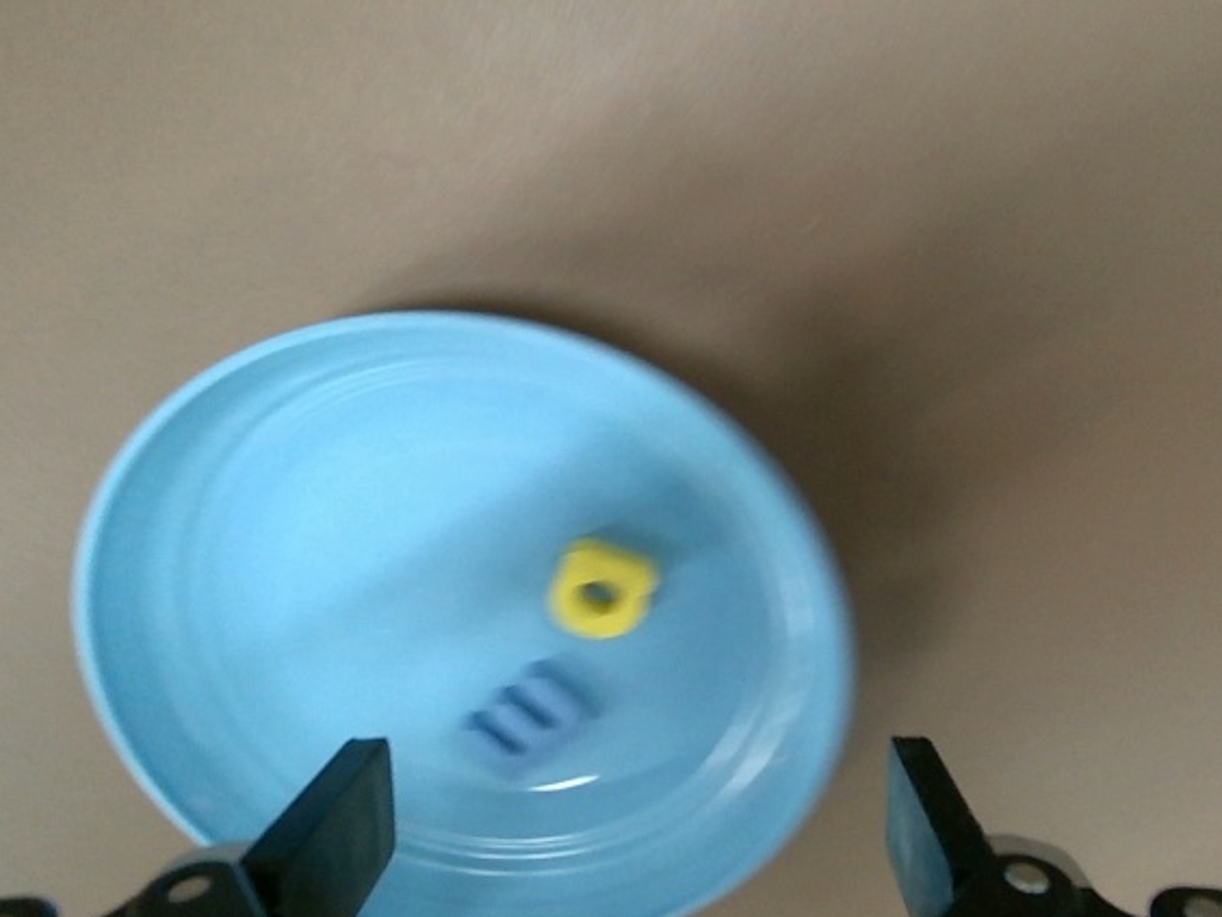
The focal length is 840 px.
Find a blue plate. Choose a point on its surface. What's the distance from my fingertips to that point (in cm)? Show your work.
Where the fingertips would meet: at (642, 756), depth ≈ 16.4 cm
Blue plate: at (258, 495), depth ≈ 21.5 cm
Forward = object depth − fingertip depth = 21.5 − 16.4 = 5.1 cm
Right of the fingertips ≈ -10.2 cm
Down from the fingertips ≈ -4.8 cm
Distance = √(forward² + right² + down²) = √(5.1² + (-10.2)² + (-4.8)²) = 12.4 cm
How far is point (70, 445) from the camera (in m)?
0.22
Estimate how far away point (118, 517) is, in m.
0.20
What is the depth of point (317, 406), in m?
0.20
